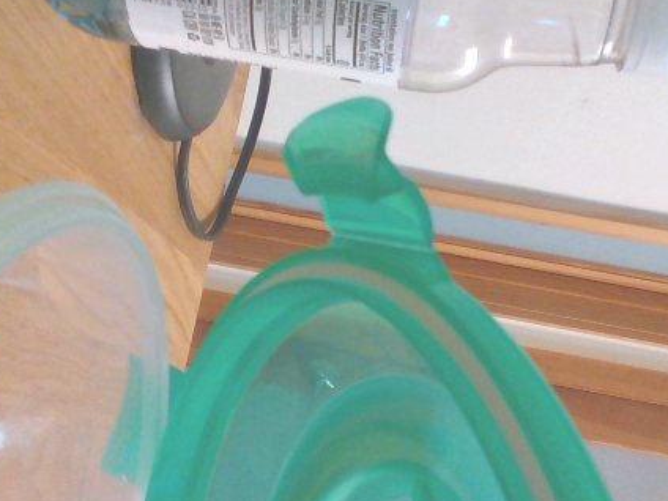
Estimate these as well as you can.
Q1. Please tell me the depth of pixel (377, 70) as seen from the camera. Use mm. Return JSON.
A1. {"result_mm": 295}

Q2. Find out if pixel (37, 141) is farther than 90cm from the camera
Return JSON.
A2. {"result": false}

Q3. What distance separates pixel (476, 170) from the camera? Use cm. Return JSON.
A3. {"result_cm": 85.3}

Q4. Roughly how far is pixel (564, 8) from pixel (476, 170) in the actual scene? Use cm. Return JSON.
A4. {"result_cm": 57.2}

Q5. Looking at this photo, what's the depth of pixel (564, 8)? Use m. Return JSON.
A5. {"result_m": 0.284}

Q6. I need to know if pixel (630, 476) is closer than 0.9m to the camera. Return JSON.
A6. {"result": false}

